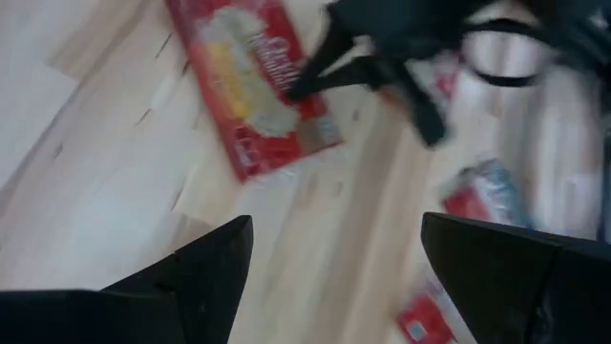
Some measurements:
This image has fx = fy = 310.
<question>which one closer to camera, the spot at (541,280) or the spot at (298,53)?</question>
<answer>spot at (541,280)</answer>
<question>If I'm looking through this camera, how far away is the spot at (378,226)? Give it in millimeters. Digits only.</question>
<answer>296</answer>
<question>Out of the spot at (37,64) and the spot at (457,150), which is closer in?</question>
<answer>spot at (37,64)</answer>
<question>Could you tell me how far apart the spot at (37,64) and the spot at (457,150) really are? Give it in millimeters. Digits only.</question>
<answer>398</answer>
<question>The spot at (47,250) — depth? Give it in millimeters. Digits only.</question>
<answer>190</answer>
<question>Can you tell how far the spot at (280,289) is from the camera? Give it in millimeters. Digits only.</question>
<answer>244</answer>
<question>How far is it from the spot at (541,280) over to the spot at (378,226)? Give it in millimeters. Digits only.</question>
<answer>243</answer>
